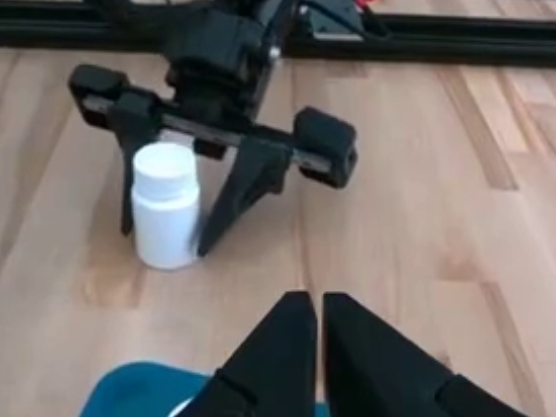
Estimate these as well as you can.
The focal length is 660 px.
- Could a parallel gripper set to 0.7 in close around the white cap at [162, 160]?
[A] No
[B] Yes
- A
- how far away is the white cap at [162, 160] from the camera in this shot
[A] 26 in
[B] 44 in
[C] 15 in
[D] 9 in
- C
